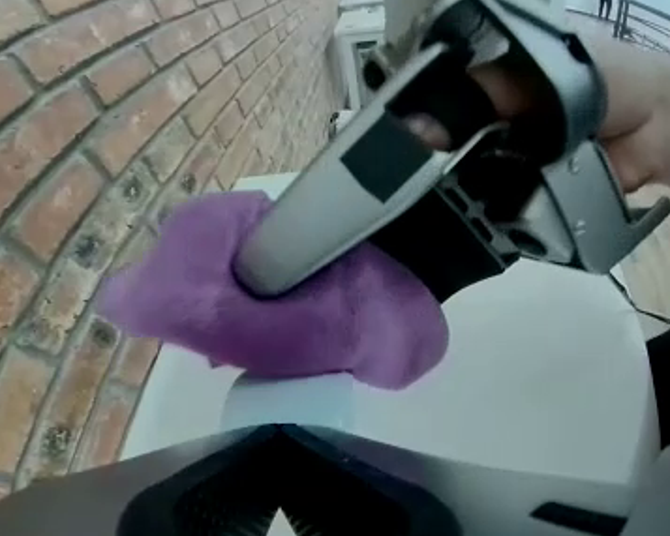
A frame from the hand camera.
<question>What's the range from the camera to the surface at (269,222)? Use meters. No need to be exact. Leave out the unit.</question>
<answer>0.09</answer>
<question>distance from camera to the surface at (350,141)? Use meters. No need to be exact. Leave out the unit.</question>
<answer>0.08</answer>
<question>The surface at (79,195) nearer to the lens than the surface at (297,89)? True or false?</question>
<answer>true</answer>
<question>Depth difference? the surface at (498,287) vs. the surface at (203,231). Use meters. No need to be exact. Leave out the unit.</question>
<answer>0.26</answer>
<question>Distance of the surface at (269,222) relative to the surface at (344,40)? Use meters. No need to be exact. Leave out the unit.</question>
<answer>2.06</answer>
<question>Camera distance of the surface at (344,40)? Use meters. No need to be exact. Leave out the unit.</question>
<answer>1.57</answer>
